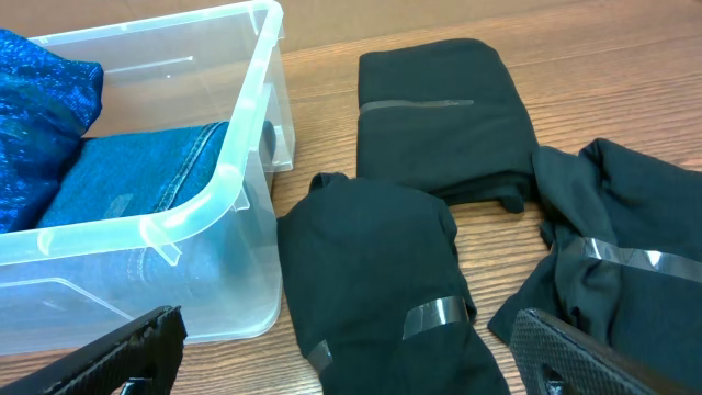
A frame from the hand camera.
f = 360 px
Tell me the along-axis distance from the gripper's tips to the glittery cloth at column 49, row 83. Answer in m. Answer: 0.240 meters more.
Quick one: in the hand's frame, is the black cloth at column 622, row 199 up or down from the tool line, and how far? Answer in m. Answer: In the end effector's frame, the vertical correction needed to align with the black cloth at column 622, row 199 is 0.030 meters down.
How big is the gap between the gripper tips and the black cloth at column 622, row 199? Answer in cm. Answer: The gap is 23.9 centimeters.
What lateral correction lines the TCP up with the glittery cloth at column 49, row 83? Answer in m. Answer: About 0.256 meters to the left, I think.
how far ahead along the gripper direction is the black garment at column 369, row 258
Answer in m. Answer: The black garment at column 369, row 258 is 0.106 meters ahead.
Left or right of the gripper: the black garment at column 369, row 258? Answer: Right, judging by the image.
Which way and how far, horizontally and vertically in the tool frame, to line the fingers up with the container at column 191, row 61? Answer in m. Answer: The sideways and vertical offset from the gripper's axis to the container at column 191, row 61 is 0.158 meters to the left and 0.046 meters up.
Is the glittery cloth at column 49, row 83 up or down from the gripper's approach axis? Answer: Move up.
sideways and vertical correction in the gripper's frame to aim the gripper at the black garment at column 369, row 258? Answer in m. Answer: Move 0.012 meters to the right and 0.051 meters down.
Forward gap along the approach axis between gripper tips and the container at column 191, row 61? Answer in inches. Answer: About 11.9 inches, forward only.
